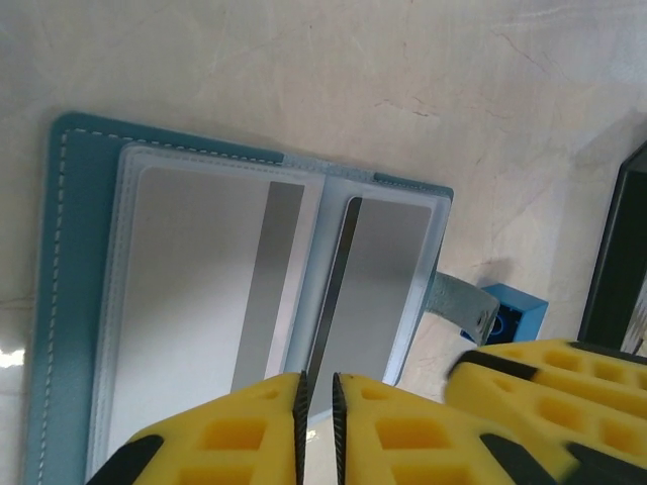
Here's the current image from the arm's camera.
From the camera, how far is the blue cubes at pixel (516,315)? Use mm. No need to be exact. Answer in a sentence. The distance between the lens and the blue cubes at pixel (516,315) is 224 millimetres.
Between pixel (281,300) and the card holder at pixel (72,304), which is nearer the lens? Answer in a sentence. Weighing the card holder at pixel (72,304) against pixel (281,300) for camera distance, the nearer is the card holder at pixel (72,304).
Work out how far the blue cubes at pixel (516,315) is from the card holder at pixel (72,304). Use mm. No need to be exact. Answer in a sentence. The estimated distance from the card holder at pixel (72,304) to the blue cubes at pixel (516,315) is 217 millimetres.
What is the distance between the camera and pixel (156,110)? Use mm. No need to be exact. Answer in a sentence. Looking through the camera, pixel (156,110) is about 93 millimetres away.
